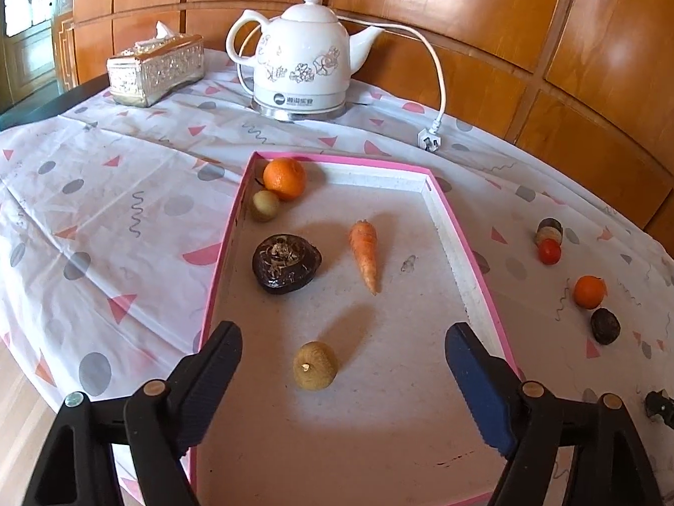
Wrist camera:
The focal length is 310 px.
**If this picture were rotated 90 degrees counterclockwise, which of the small tan fruit seen at [316, 364] or the small pale fruit seen at [266, 206] would be further left?**
the small pale fruit

**If a grayscale depth render shows close things white and distant things black, which would be whiter, the white kettle or the small tan fruit seen at [316, 364]?**
the small tan fruit

**Would the small tan fruit seen at [316, 364] need a longer hook than the small pale fruit seen at [266, 206] to pull it in to the camera?**
no

**Moving straight from the camera at a steady speed, which of the white kettle or the dark brown fruit seen at [287, 262] would be reached sooner?**
the dark brown fruit

**Two boxes are each made to snugly fit one item, the tissue box seen at [156, 67] or the small tan fruit seen at [316, 364]. Which box is made for the tissue box seen at [156, 67], the smaller box or the bigger box?**
the bigger box

